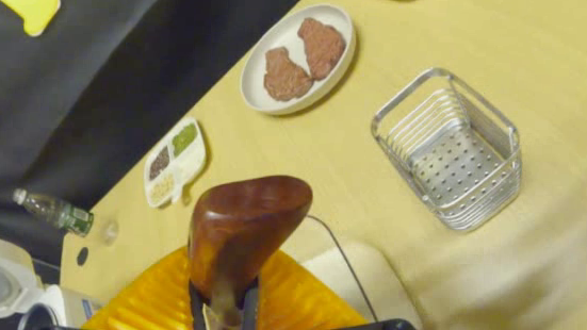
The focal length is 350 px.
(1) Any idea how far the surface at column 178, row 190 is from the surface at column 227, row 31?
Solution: 0.412 meters
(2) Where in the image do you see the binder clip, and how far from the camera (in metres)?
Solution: not visible
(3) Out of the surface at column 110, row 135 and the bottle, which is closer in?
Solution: the bottle
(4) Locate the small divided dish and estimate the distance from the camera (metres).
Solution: column 170, row 161, 0.580 meters
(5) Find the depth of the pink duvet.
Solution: no pink duvet visible
